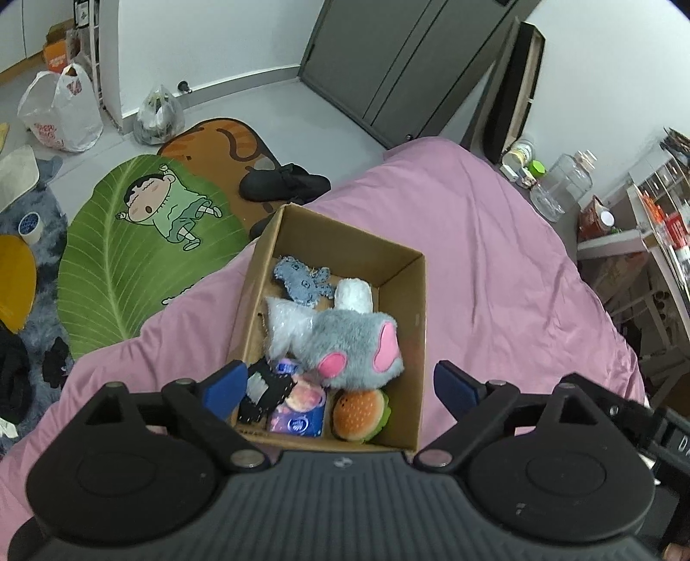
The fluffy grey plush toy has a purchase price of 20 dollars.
Compared with the cardboard box @ (405,276), is the pink bedspread @ (496,276) closer to the camera? Reply YES or NO.
Answer: NO
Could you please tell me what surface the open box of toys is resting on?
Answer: A bed with a pink cover
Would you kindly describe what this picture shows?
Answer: A black gripper with blue pads is positioned over an open box of soft toys and other small items on a pink-covered bed, with mats, slippers and bags on the floor nearby.
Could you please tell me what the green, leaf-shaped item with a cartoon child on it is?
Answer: It is a floor mat shaped like a leaf.
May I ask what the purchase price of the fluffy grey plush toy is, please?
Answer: 20 dollars
